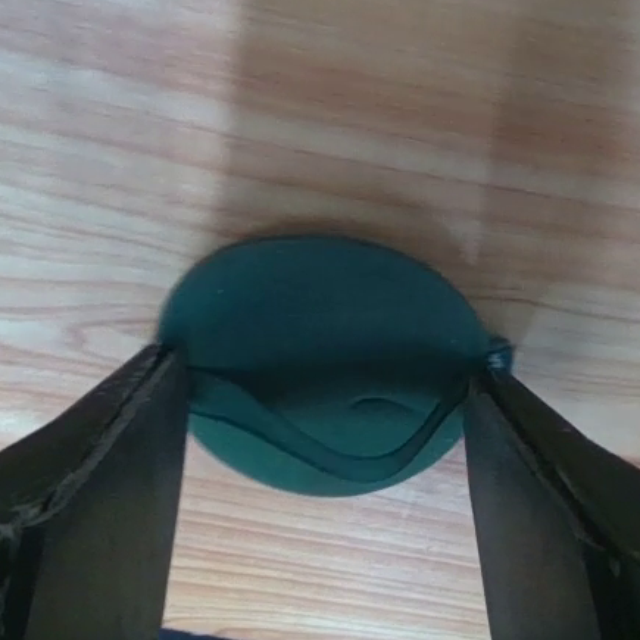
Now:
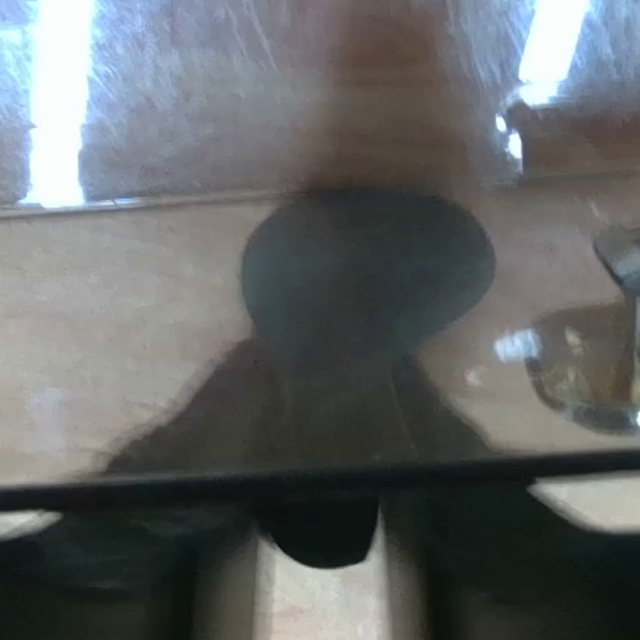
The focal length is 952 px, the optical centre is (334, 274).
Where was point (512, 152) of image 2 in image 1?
out of view
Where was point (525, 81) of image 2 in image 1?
out of view
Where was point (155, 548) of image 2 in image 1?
on the gripper
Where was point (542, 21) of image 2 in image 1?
out of view
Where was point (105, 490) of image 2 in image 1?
on the gripper
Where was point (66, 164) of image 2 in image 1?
out of view
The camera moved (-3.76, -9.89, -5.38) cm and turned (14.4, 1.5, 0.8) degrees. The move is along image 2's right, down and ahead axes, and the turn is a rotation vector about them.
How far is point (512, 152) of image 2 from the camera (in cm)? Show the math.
Match in image 1: out of view, so can't triangulate
Estimated depth ≈ 13.9 cm
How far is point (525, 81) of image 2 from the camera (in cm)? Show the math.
Match in image 1: out of view, so can't triangulate
Estimated depth ≈ 13.6 cm
